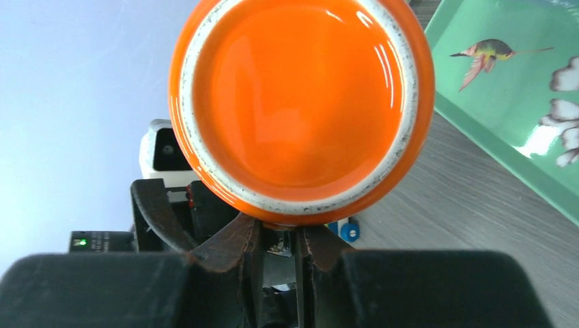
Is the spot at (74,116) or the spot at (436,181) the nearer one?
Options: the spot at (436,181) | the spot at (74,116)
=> the spot at (436,181)
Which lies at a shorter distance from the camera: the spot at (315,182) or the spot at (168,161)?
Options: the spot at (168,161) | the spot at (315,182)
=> the spot at (315,182)
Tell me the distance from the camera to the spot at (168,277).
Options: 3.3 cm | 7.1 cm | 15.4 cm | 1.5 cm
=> 3.3 cm
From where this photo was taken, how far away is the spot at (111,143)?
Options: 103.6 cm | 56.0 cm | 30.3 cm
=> 56.0 cm
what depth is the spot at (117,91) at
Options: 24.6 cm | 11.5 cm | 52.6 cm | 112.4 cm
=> 52.6 cm
